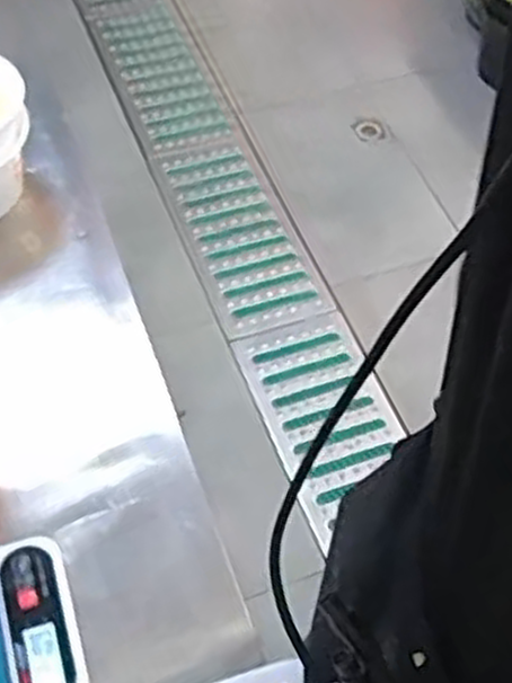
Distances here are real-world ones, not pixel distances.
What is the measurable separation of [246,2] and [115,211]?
786 mm

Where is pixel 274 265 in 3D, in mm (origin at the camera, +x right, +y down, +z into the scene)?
(44, -161, 1971)

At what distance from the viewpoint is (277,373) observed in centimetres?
180.7

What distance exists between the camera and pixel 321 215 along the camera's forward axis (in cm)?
208.4

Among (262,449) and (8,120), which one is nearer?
(8,120)

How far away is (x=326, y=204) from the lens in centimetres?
210.8

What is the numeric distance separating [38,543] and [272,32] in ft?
6.495

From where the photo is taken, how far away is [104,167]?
210.7cm

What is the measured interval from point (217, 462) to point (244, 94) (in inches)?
42.02

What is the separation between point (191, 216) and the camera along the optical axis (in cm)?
206.8

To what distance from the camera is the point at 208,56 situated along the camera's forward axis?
2406 millimetres

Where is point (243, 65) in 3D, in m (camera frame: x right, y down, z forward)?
(-0.028, -0.699, 2.379)

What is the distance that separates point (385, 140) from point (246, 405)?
0.834 metres

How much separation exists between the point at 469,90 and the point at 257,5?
0.637 m

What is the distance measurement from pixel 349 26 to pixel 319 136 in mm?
376

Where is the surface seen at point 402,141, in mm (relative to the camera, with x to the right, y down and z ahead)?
(355, -476, 2195)

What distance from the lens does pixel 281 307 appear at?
6.272 feet

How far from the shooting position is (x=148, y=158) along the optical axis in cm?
216.1

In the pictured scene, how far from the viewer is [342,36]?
94.41 inches
